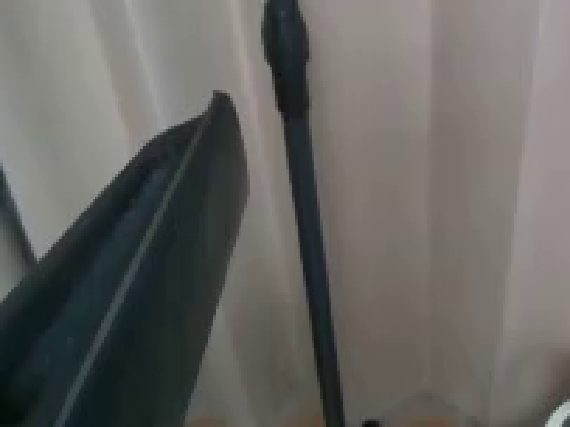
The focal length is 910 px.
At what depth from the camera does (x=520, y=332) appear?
120.3 cm

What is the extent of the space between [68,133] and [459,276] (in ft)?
1.64

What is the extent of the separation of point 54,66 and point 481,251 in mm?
528

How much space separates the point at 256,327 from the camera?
1.30 meters

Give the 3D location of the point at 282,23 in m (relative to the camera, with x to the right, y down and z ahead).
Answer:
(0.000, -0.138, 0.683)

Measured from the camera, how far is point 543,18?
2.807 feet

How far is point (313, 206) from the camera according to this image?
805mm

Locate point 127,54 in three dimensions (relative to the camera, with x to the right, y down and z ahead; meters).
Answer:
(-0.151, -0.160, 0.983)

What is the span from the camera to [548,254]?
1.11 meters

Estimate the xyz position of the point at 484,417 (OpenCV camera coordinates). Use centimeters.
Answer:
(29.3, 30.2, 134.0)

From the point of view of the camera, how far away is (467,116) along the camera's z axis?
1013 mm

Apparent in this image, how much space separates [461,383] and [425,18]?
1.976ft

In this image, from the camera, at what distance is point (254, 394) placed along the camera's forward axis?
4.490 feet

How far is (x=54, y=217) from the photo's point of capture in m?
1.16

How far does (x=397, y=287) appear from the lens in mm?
1220

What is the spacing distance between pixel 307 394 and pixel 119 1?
0.73 meters
